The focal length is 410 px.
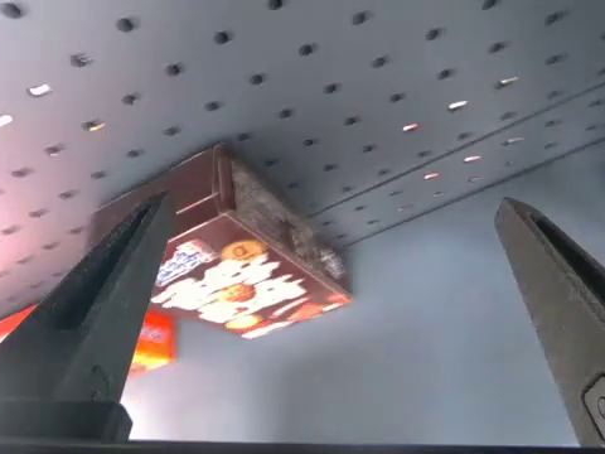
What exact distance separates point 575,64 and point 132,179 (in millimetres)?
231

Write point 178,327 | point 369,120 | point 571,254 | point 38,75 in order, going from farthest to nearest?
1. point 178,327
2. point 369,120
3. point 38,75
4. point 571,254

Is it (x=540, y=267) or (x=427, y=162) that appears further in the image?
(x=427, y=162)

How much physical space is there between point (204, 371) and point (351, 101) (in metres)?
0.240

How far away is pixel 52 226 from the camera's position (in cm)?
24.0

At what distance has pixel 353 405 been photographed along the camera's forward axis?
264 mm

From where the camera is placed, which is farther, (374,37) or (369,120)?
(369,120)

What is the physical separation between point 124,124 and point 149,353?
208mm

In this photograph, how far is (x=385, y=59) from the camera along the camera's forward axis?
0.606 ft

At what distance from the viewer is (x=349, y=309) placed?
0.293 m

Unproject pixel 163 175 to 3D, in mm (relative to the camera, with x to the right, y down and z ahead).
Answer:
(-72, -27, 215)

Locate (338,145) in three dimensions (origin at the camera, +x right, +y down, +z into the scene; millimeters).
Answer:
(19, -44, 224)

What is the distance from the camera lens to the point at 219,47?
166mm

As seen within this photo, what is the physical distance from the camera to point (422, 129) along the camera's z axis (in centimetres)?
22.4

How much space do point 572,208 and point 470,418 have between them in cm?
14.0

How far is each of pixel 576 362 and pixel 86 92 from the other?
0.624 ft

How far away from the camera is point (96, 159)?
0.669ft

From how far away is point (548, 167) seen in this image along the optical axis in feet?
0.879

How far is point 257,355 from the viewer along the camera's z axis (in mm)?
312

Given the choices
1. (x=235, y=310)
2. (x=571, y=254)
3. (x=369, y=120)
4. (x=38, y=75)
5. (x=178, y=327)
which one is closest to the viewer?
(x=571, y=254)

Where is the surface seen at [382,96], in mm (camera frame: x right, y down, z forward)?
(39, -63, 201)

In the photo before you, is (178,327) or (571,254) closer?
(571,254)

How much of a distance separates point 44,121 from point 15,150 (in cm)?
2.5
